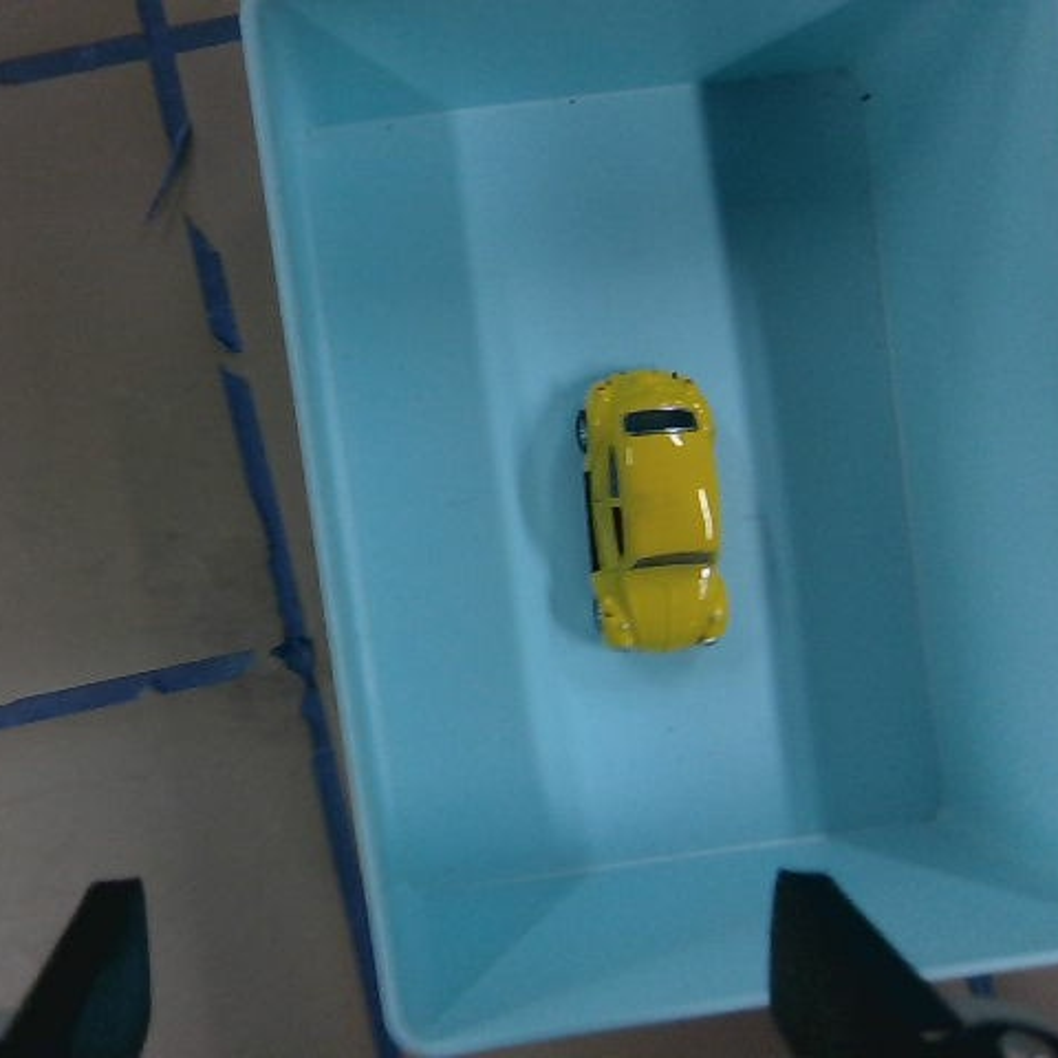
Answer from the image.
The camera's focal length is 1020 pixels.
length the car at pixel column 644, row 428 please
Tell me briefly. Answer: Around 10.4 cm long.
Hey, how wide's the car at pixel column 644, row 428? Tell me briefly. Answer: Just about 4.7 cm.
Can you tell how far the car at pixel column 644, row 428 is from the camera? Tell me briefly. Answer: Roughly 36.0 cm from the viewpoint.
